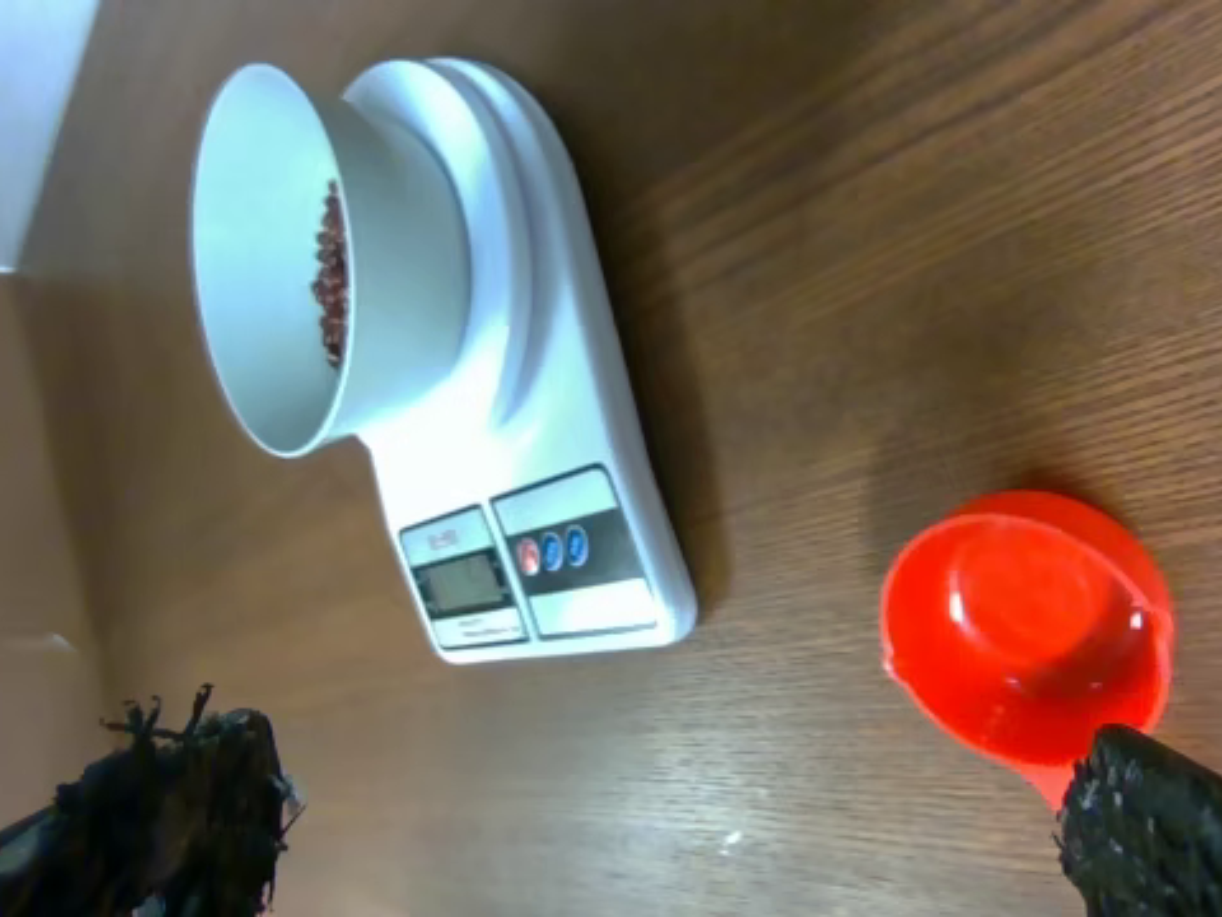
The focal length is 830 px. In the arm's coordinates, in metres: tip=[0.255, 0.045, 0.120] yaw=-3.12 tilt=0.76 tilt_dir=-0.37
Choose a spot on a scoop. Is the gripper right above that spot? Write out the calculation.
Scoop: pixel (1027, 597)
Where the gripper would land: (1038, 556)
Offset right in the image ≈ -0.002 m
Offset up in the image ≈ -0.011 m
Image right, in the arm's axes = (cos(yaw), sin(yaw)) = (cos(-3.12), sin(-3.12)) = (-1.000, -0.022)
Image up, in the arm's axes = (-sin(yaw), cos(yaw)) = (0.022, -1.000)
Move = offset right × image right + offset up × image up = -0.002 × (-1.000, -0.022) + (-0.011) × (0.022, -1.000) = (0.002, 0.011) m
Goal = tip + move = (0.255, 0.045) + (0.002, 0.011) = (0.257, 0.056) m
Distance to move = √(0.002² + 0.011²) = 0.011 m
Lined up (within 0.02 m)? 0.011 < 0.02, so yes
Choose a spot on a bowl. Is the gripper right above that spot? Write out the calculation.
Bowl: pixel (291, 141)
Where the gripper would land: (1038, 556)
Offset right in the image ≈ -0.243 m
Offset up in the image ≈ 0.110 m
Image right, in the arm's axes = (cos(yaw), sin(yaw)) = (cos(-3.12), sin(-3.12)) = (-1.000, -0.022)
Image up, in the arm's axes = (-sin(yaw), cos(yaw)) = (0.022, -1.000)
Move = offset right × image right + offset up × image up = -0.243 × (-1.000, -0.022) + 0.110 × (0.022, -1.000) = (0.245, -0.105) m
Goal = tip + move = (0.255, 0.045) + (0.245, -0.105) = (0.500, -0.060) m
Distance to move = √(0.245² + (-0.105)²) = 0.267 m
Lined up (within 0.02 m)? 0.267 ≥ 0.02, so no
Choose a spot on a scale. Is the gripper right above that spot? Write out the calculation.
Scale: pixel (533, 538)
Where the gripper would land: (1038, 556)
Offset right in the image ≈ -0.173 m
Offset up in the image ≈ -0.027 m, after correcting for the viewing angle (in raw pixels, the point is above the landing spot)
Image right, in the arm's axes = (cos(yaw), sin(yaw)) = (cos(-3.12), sin(-3.12)) = (-1.000, -0.022)
Image up, in the arm's axes = (-sin(yaw), cos(yaw)) = (0.022, -1.000)
Move = offset right × image right + offset up × image up = -0.173 × (-1.000, -0.022) + (-0.027) × (0.022, -1.000) = (0.172, 0.031) m
Goal = tip + move = (0.255, 0.045) + (0.172, 0.031) = (0.427, 0.076) m
Distance to move = √(0.172² + 0.031²) = 0.175 m
Lined up (within 0.02 m)? 0.175 ≥ 0.02, so no
